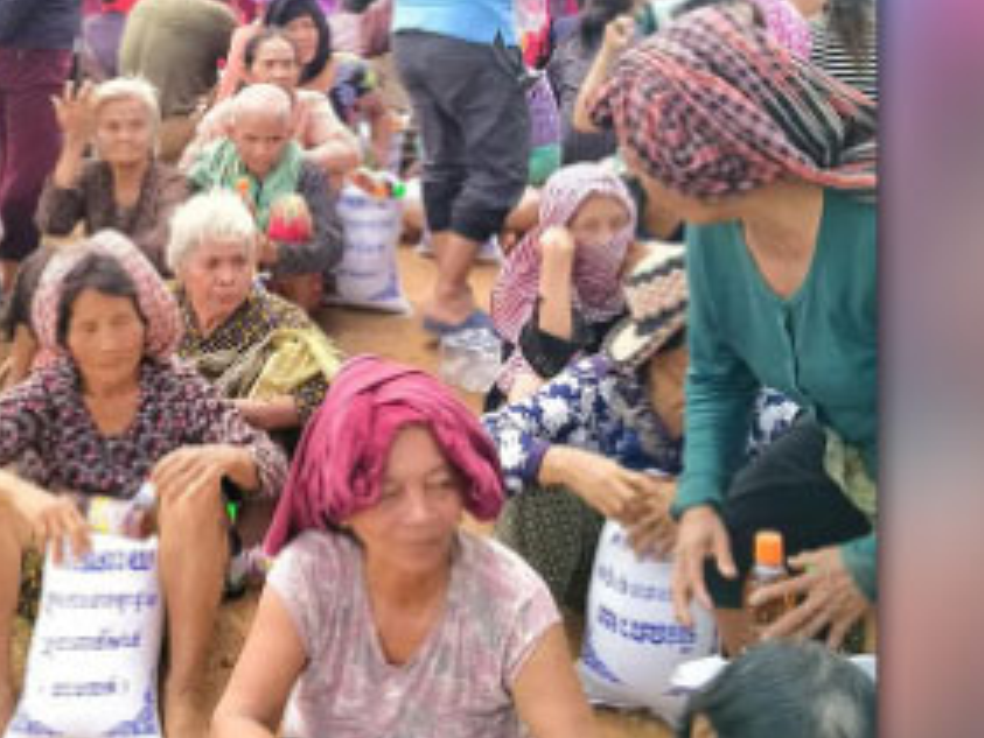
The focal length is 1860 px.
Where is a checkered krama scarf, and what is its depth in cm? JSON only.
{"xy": [737, 113], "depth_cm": 228.9}
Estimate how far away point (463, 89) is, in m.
4.693
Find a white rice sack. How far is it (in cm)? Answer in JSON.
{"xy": [96, 659], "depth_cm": 322.2}
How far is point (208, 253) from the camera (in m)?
3.986
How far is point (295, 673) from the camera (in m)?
2.639
